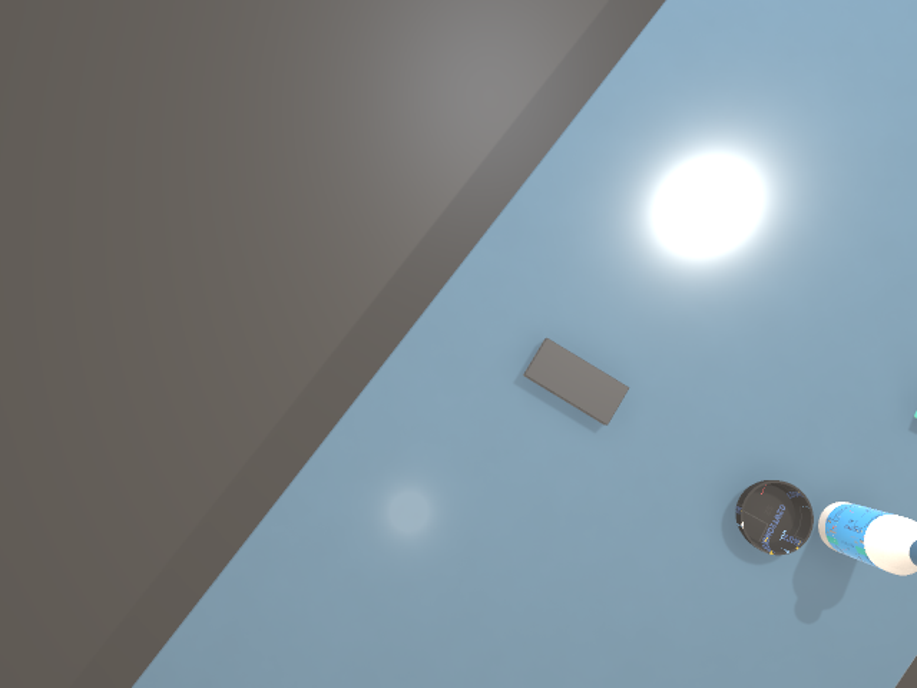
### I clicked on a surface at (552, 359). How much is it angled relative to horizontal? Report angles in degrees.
0

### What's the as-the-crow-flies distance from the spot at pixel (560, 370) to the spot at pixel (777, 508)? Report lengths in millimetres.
319

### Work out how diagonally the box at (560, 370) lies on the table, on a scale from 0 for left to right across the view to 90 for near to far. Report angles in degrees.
31

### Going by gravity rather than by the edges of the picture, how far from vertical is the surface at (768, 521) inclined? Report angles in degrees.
90

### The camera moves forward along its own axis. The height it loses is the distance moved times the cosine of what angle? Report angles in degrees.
5

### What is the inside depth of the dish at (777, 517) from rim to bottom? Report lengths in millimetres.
27

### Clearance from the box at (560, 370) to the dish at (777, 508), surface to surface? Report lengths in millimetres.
183

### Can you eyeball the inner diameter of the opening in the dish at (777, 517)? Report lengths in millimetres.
82

